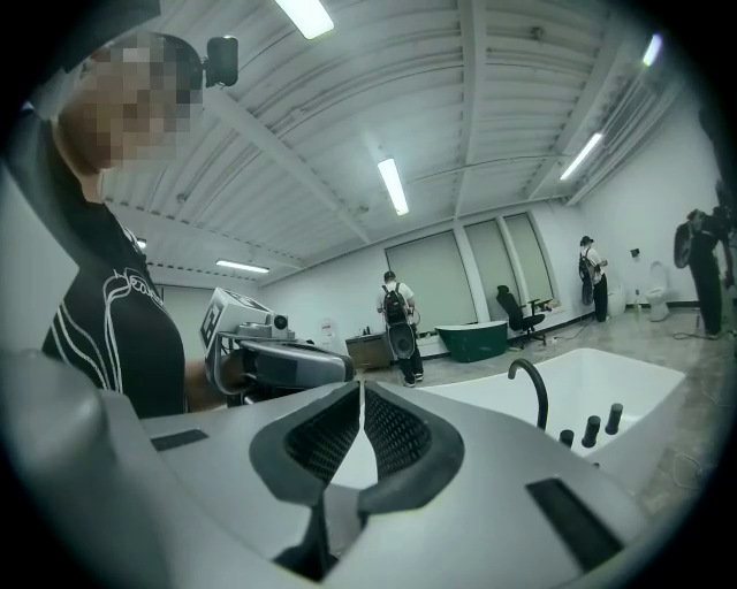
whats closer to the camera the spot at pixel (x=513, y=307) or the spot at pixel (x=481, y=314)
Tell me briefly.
the spot at pixel (x=513, y=307)
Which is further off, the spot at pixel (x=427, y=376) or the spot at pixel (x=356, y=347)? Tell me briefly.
the spot at pixel (x=356, y=347)
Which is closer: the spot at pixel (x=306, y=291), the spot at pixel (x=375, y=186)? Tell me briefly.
The spot at pixel (x=375, y=186), by the look of it.
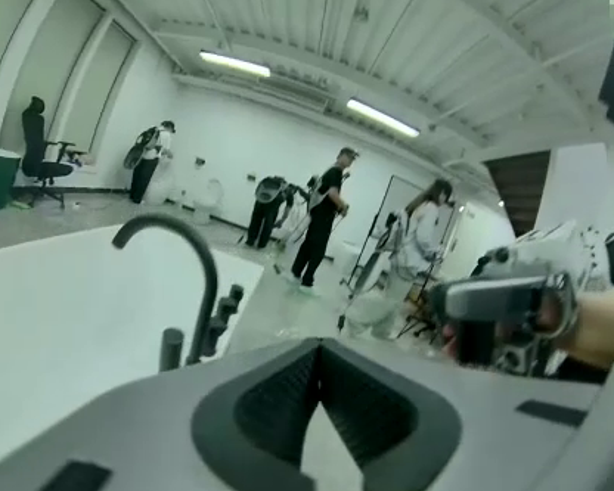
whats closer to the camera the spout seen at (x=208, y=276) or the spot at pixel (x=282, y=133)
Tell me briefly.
the spout seen at (x=208, y=276)
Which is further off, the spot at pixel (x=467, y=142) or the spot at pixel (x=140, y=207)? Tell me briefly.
the spot at pixel (x=140, y=207)
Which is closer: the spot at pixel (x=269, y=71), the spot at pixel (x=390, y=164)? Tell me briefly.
The spot at pixel (x=269, y=71), by the look of it.
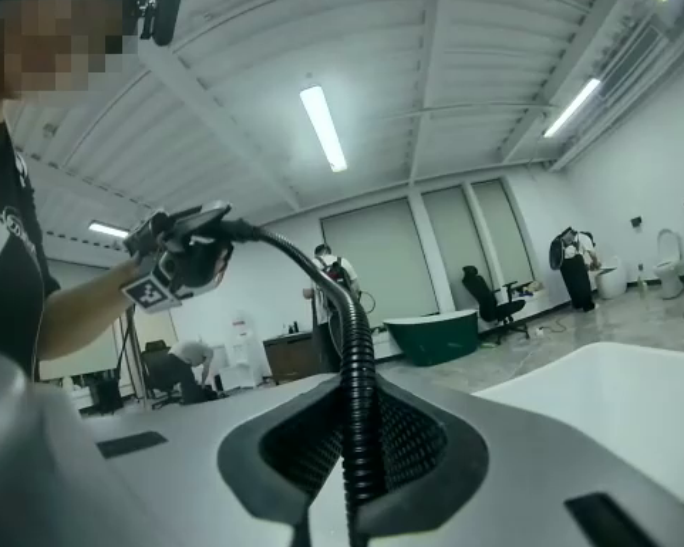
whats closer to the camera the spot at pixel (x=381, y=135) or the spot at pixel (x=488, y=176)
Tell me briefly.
the spot at pixel (x=381, y=135)
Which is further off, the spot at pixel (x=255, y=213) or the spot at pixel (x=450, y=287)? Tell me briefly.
the spot at pixel (x=255, y=213)
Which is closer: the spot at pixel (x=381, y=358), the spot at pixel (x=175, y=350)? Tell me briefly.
The spot at pixel (x=175, y=350), by the look of it.
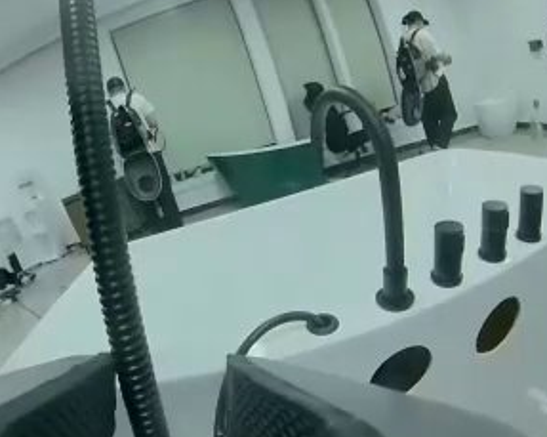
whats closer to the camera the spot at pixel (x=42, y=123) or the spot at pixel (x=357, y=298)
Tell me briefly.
the spot at pixel (x=357, y=298)
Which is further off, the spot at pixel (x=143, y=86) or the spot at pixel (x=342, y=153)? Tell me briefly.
the spot at pixel (x=342, y=153)
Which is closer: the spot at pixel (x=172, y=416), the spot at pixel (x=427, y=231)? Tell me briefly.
The spot at pixel (x=172, y=416), by the look of it.
